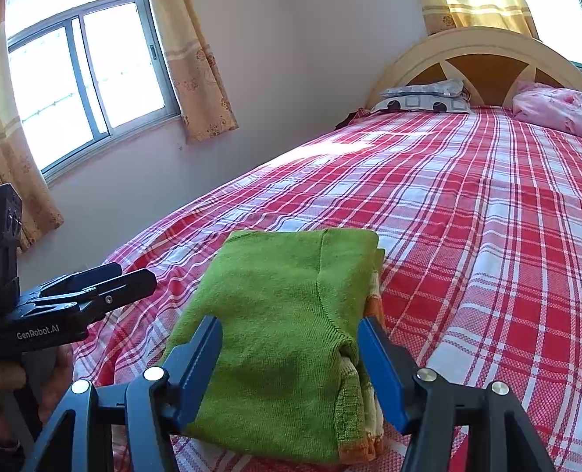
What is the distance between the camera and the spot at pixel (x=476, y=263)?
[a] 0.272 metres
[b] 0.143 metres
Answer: a
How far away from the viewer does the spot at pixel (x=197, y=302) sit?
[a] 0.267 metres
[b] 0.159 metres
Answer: a
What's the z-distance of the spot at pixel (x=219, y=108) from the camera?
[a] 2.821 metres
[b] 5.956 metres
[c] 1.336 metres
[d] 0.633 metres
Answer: c
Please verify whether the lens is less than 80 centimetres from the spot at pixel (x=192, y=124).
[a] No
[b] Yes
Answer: a
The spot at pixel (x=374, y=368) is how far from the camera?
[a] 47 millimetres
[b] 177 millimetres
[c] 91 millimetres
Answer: c
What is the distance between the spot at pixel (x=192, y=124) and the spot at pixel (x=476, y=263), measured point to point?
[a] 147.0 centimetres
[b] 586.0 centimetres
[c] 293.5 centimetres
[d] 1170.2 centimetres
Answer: a
